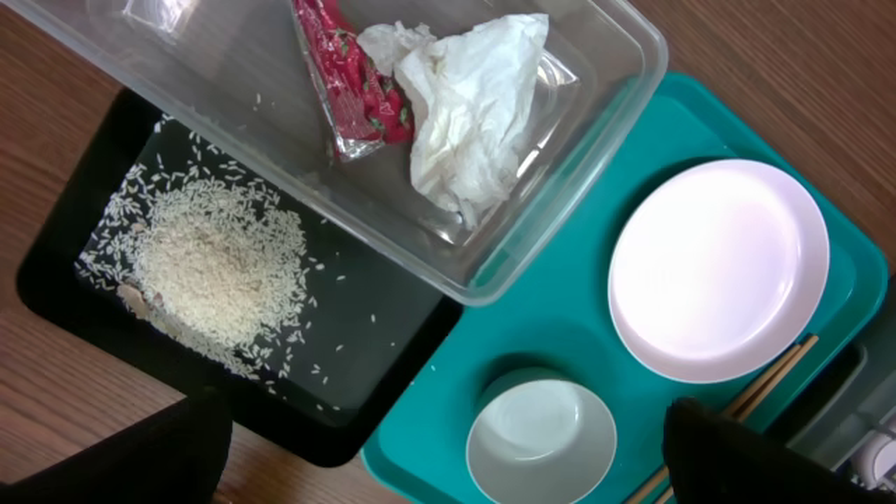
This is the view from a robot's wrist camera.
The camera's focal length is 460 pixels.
### Report the point-to-point distance between the plate at (720, 261) and the bowl at (542, 433).
roughly 21.4 cm

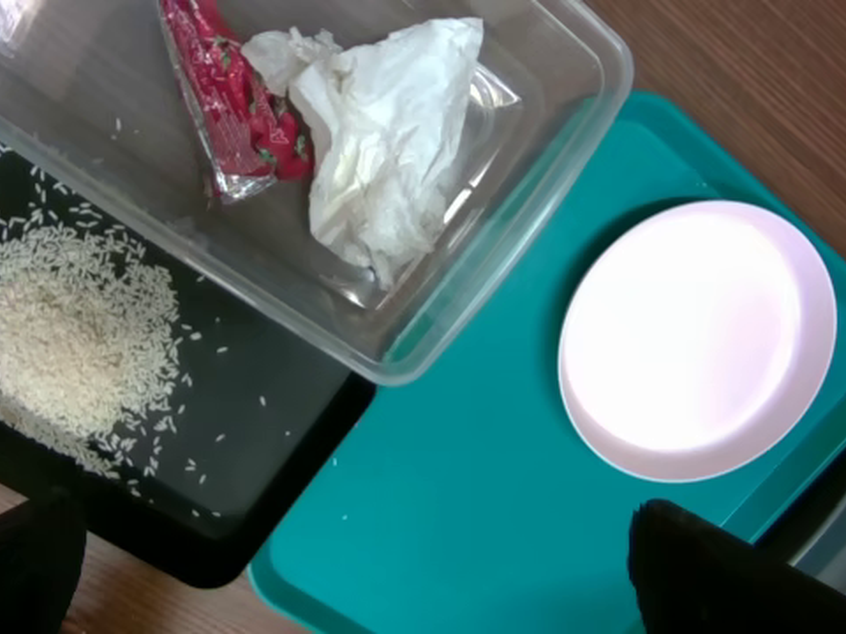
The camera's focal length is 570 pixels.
### Report the point-to-point distance between the bowl at (700, 317) and the black tray at (200, 546).
roughly 37.2 cm

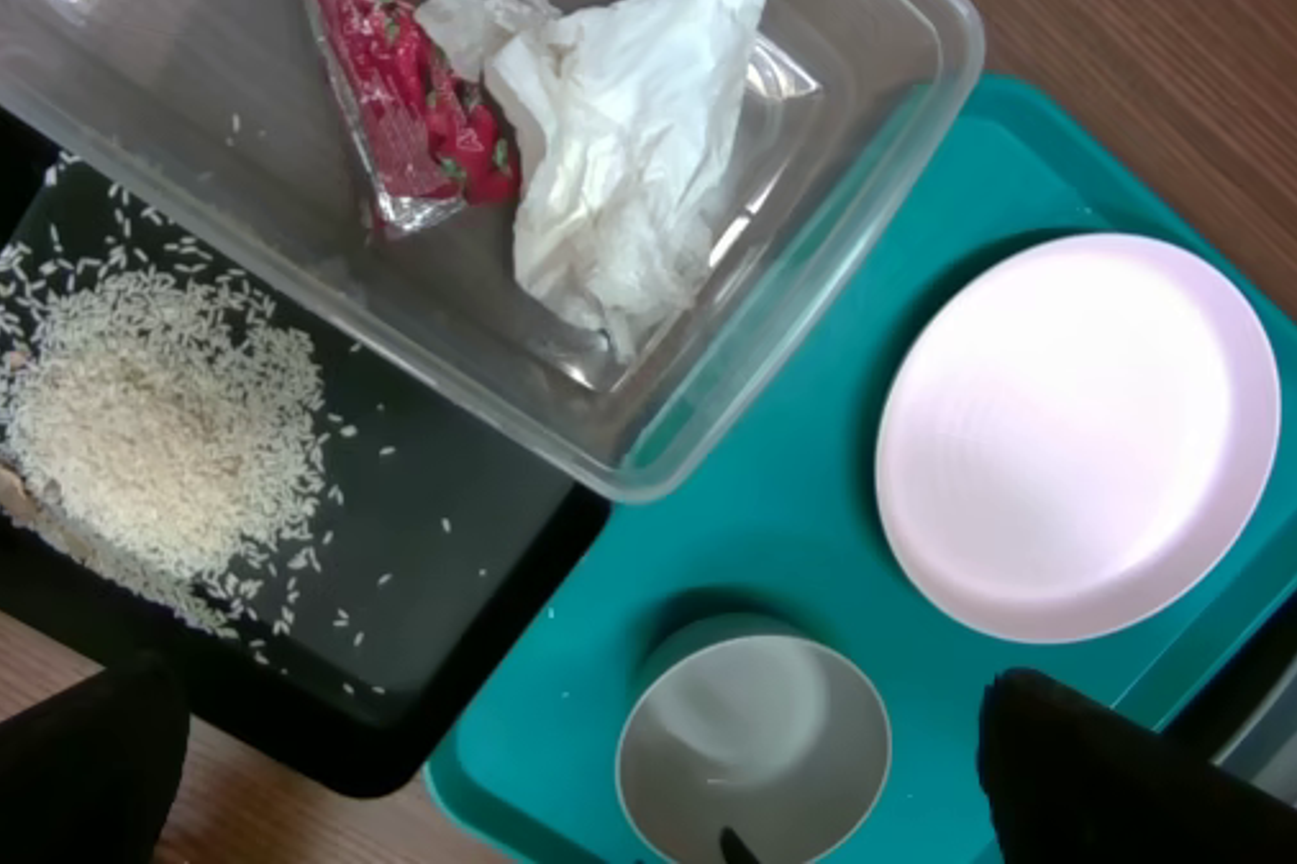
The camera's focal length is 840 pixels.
### Report the point-to-point distance between the plate at (1082, 403) and the black tray at (360, 744).
roughly 37.0 cm

